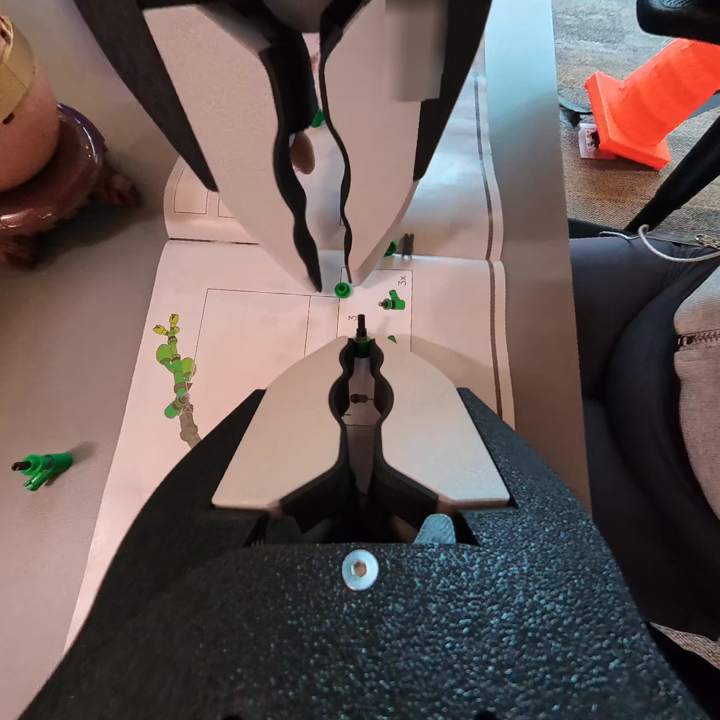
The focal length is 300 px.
Operator: Compute the depth of the point at [79, 35] in camera coordinates. [metres]
Robot: 0.196
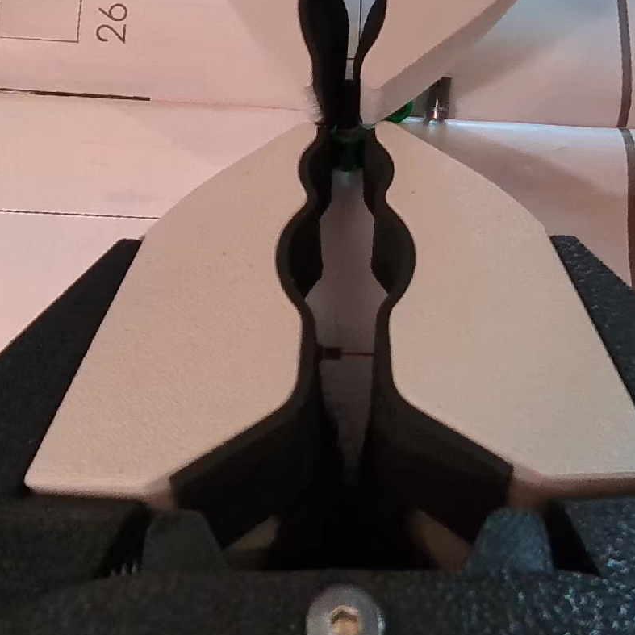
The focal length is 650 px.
Operator: Compute the depth of the point at [96, 275] in camera coordinates. [metres]
Robot: 0.092
